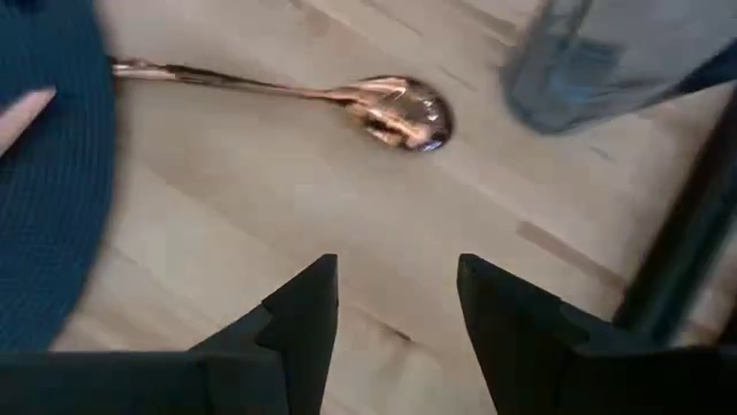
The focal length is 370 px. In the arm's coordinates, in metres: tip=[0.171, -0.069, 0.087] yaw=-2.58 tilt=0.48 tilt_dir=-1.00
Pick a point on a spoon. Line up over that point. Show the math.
Spoon: pixel (400, 110)
Spot straight below the gripper: (385, 263)
Offset right in the image ≈ 0.008 m
Offset up in the image ≈ 0.087 m
Image right, in the arm's axes = (cos(yaw), sin(yaw)) = (cos(-2.58), sin(-2.58)) = (-0.846, -0.533)
Image up, in the arm's axes = (-sin(yaw), cos(yaw)) = (0.533, -0.846)
Move = offset right * image right + offset up * image up = 0.008 * (-0.846, -0.533) + 0.087 * (0.533, -0.846) = (0.040, -0.078) m
Goal = tip + move = (0.171, -0.069) + (0.040, -0.078) = (0.211, -0.147) m
Length of the move = sqrt(0.040^2 + (-0.078)^2) = 0.088 m
Lined up already (within 0.02 m)? 0.088 >= 0.02, so no
